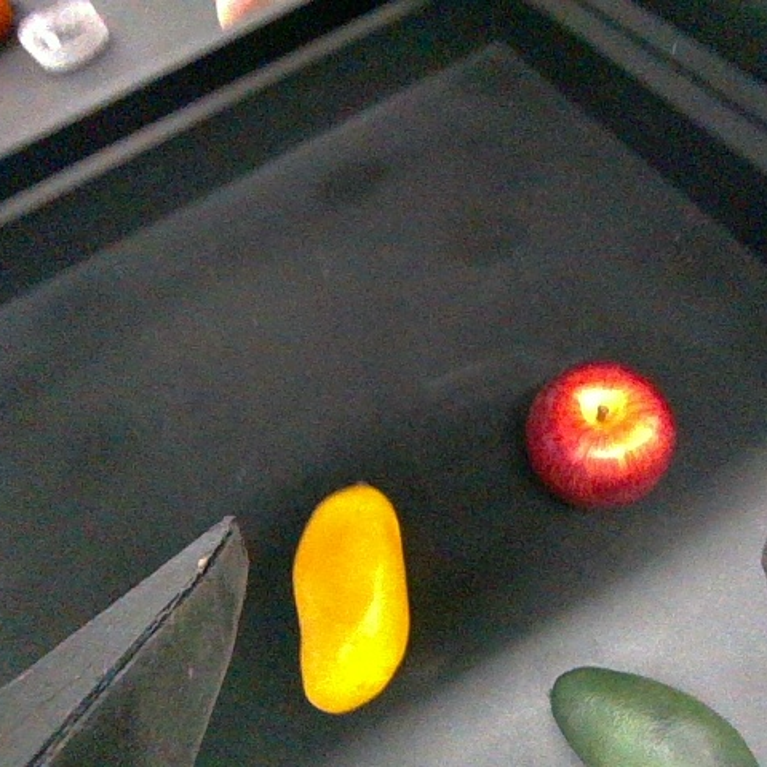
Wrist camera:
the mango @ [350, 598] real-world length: 115mm
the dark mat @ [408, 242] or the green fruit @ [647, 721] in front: the green fruit
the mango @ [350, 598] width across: 61mm
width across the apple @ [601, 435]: 79mm
